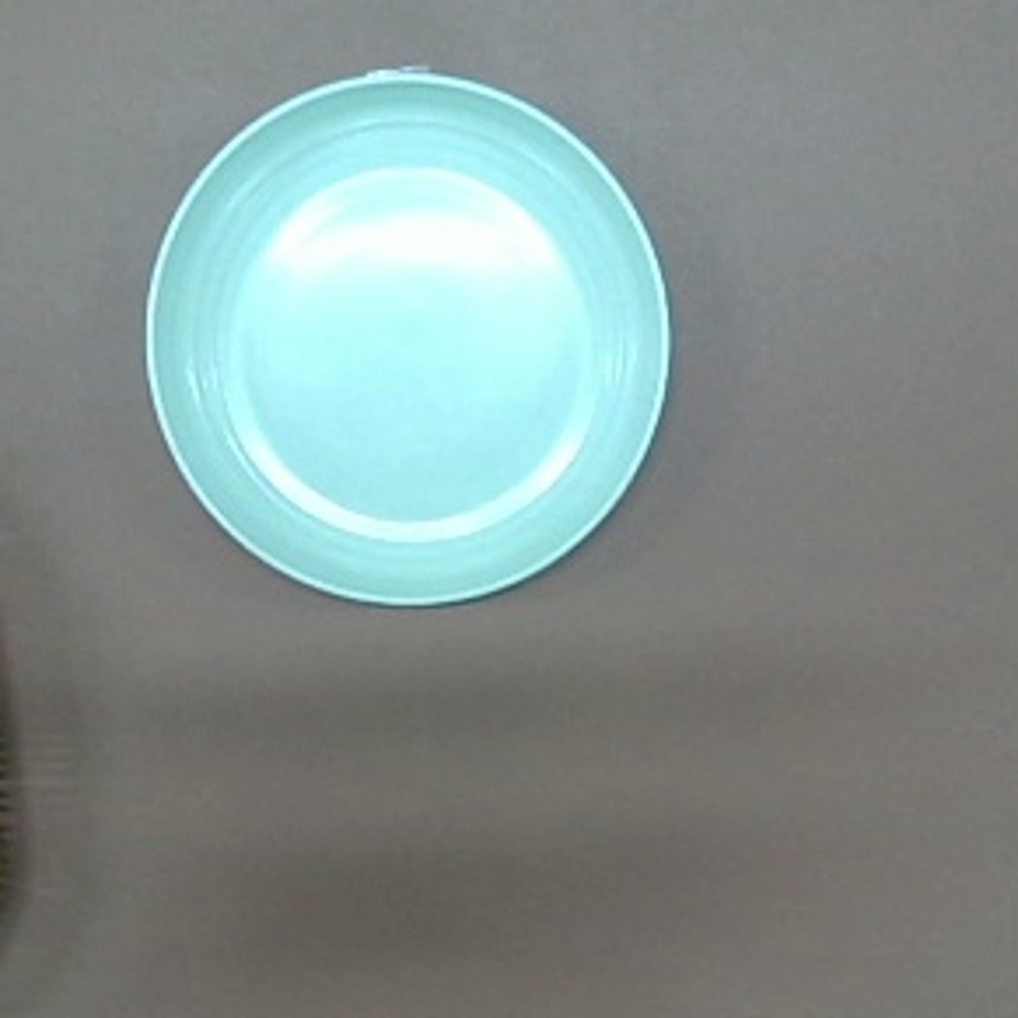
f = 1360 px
Planning a pinch grasp on the mint-green round plate: how wide is it? Answer in m. Reply in plain English.
The real-world width of the mint-green round plate is close to 0.196m.
please estimate depth for the mint-green round plate
Answer in m. Reply in plain English.
Measured from the camera, the mint-green round plate is 0.528m away.
